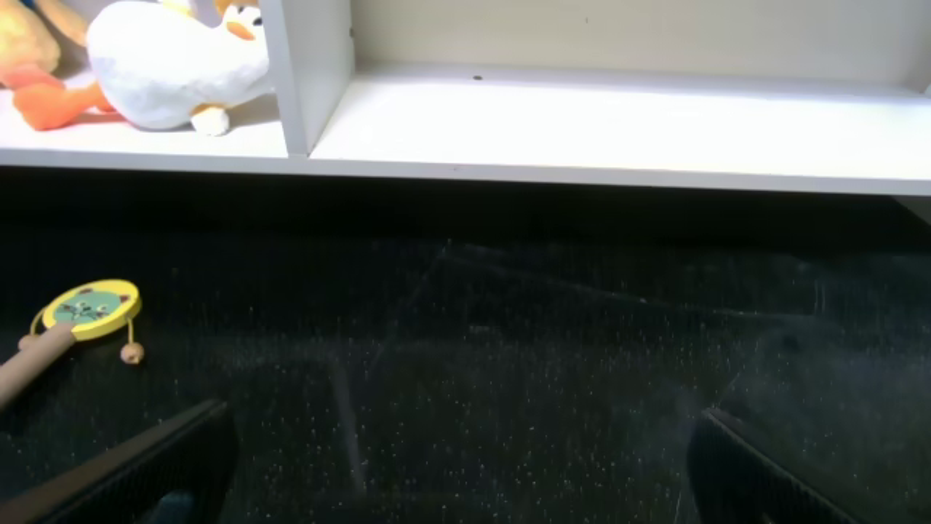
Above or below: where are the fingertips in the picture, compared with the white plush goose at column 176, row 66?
Below
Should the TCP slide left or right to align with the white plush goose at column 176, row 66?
Left
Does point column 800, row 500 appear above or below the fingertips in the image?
Below
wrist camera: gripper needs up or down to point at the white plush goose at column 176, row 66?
Up
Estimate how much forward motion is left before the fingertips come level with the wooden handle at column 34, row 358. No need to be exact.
~13 cm
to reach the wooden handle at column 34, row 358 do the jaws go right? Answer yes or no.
No
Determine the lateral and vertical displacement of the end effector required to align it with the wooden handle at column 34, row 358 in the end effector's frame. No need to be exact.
Left: 24 cm, then down: 9 cm
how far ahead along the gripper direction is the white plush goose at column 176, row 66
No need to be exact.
~23 cm
